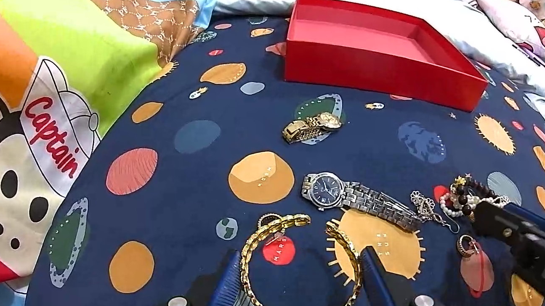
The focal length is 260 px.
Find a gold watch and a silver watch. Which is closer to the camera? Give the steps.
Gold watch: at (299, 130), depth ≈ 20.3 cm
Silver watch: at (323, 189), depth ≈ 17.2 cm
Comparison: 17.2 < 20.3
Answer: silver watch
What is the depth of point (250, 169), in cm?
18.6
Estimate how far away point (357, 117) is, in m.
0.235
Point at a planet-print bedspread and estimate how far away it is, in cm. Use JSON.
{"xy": [180, 180], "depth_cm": 17.4}
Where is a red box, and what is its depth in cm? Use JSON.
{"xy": [388, 56], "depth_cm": 22.5}
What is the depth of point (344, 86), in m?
0.260
